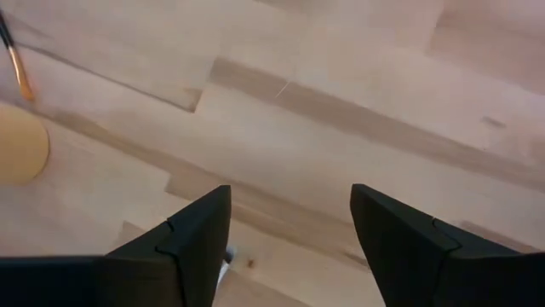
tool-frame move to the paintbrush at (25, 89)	198 mm to the left, 26 mm up, 116 mm forward
